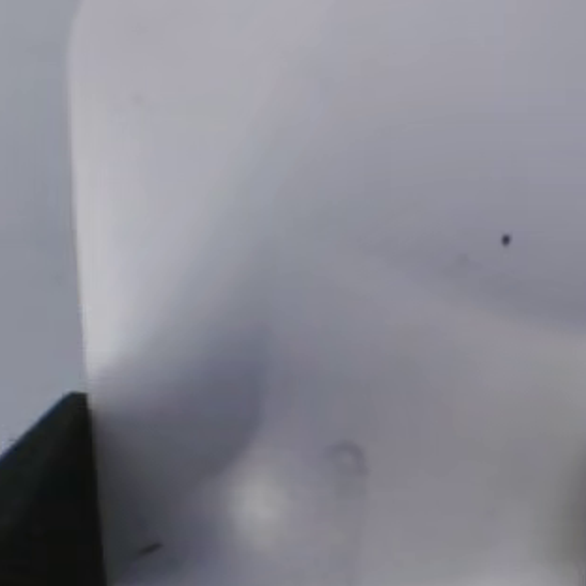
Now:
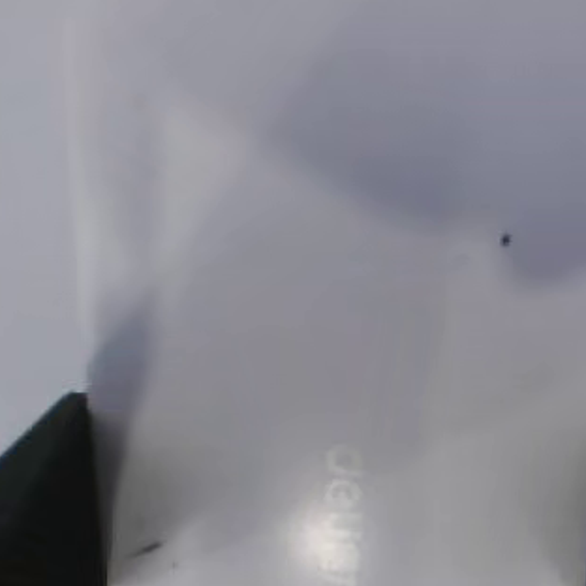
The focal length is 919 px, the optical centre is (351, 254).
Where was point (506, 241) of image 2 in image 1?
moved
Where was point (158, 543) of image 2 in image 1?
moved
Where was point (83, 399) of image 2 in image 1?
on the gripper
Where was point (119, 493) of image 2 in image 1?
moved
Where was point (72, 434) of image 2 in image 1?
on the gripper
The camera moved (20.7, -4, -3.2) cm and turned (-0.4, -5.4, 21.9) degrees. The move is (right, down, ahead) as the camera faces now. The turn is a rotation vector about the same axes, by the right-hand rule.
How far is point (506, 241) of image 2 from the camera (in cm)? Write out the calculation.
In image 1: it moved, so can't triangulate
Depth by eye ≈ 10.3 cm
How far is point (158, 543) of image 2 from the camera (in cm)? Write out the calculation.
In image 1: it moved, so can't triangulate
Depth by eye ≈ 11.4 cm
